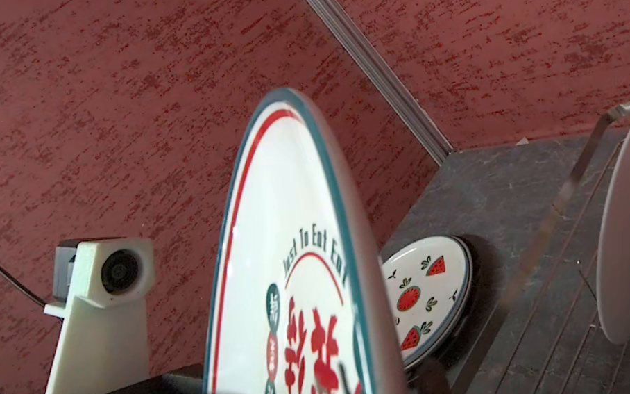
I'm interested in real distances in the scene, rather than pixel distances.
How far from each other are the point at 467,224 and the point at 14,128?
0.678 meters

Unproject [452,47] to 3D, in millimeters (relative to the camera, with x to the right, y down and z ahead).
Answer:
(232, -235, 739)

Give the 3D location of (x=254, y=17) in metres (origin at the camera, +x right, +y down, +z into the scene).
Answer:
(-0.108, -0.311, 0.863)

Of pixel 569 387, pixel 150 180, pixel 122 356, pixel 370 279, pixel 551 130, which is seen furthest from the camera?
pixel 150 180

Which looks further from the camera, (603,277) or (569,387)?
(569,387)

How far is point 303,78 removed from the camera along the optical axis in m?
0.897

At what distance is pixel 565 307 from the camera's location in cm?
47.2

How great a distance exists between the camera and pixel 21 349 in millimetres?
762

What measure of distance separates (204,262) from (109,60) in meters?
0.337

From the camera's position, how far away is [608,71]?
0.553 m

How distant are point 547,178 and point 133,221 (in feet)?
2.089

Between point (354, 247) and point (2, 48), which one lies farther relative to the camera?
point (2, 48)

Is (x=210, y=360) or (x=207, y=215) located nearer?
(x=210, y=360)

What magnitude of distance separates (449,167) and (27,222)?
686 millimetres

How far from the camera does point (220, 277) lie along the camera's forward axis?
243 millimetres

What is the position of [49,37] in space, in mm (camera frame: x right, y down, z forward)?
(-389, -229, 759)

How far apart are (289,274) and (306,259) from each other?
0.019m

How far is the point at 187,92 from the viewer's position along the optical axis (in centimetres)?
82.7

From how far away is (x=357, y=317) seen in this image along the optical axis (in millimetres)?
76

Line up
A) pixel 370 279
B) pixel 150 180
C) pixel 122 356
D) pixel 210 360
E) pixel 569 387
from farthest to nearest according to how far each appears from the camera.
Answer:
1. pixel 150 180
2. pixel 569 387
3. pixel 122 356
4. pixel 210 360
5. pixel 370 279

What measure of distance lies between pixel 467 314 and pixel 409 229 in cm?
31.8

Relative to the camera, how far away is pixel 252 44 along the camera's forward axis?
2.828ft

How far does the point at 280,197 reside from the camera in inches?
7.06
